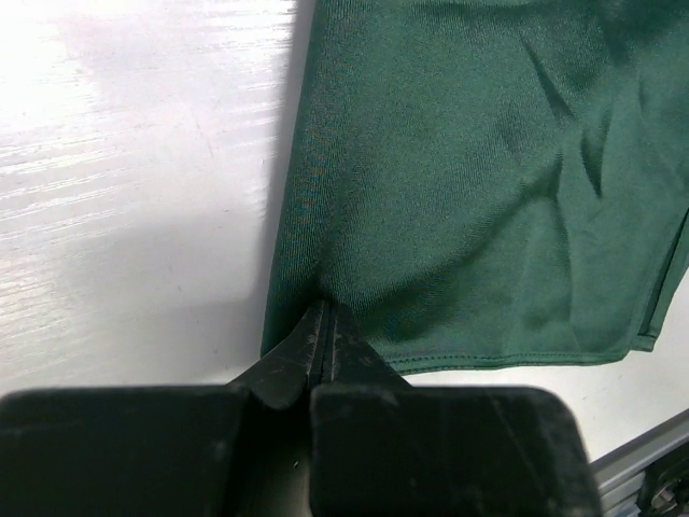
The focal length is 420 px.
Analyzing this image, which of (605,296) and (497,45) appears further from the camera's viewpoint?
(605,296)

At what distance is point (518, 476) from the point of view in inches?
1.17

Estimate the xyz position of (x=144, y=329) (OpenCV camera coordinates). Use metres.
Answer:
(-0.064, 0.020, 0.131)

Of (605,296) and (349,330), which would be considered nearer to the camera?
(349,330)

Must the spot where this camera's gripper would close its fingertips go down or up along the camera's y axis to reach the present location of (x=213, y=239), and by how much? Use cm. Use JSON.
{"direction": "up", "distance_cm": 2.4}

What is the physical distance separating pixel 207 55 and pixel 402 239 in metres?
0.086

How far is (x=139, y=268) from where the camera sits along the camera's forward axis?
0.123 metres

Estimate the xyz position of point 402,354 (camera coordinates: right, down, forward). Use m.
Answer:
(0.023, 0.038, 0.179)

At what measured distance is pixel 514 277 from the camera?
18.8 cm

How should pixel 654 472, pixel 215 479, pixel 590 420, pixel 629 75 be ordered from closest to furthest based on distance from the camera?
pixel 215 479
pixel 629 75
pixel 590 420
pixel 654 472

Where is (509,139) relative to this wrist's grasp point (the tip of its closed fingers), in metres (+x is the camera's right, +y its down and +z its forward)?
(0.066, -0.063, 0.007)

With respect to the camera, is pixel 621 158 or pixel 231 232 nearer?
pixel 231 232

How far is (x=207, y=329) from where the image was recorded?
0.140 metres

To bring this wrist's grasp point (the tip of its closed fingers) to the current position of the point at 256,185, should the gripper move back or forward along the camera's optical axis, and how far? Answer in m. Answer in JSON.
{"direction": "back", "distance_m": 0.022}

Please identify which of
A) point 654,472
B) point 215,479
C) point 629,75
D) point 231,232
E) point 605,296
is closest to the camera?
point 215,479

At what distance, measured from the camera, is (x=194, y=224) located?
125 millimetres

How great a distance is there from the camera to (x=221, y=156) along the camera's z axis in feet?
0.394

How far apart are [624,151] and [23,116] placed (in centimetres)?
21.8

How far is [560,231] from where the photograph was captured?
0.189 meters

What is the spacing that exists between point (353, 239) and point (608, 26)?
0.403ft

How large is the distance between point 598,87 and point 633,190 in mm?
61

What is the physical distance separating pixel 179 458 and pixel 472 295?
16.5 cm

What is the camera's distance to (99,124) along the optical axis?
0.346 ft

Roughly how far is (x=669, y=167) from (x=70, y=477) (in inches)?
10.01

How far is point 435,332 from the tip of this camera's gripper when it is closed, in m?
0.057

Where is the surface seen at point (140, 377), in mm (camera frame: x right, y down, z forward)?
(-68, 37, 137)

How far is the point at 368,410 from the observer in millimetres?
33
